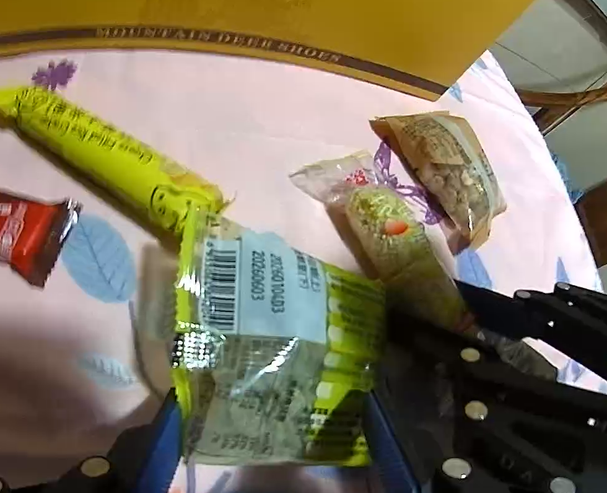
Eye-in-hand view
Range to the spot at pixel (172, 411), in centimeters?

9.0 cm, roughly.

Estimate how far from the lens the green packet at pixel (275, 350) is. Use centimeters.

10.6 cm from the camera.

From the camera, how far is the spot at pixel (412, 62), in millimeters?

Its depth is about 226 mm.

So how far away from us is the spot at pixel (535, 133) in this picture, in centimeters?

Roughly 32.3 cm.

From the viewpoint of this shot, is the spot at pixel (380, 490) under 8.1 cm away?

No.

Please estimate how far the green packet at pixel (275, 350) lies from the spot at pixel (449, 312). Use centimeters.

Somewhere around 8.2 cm.

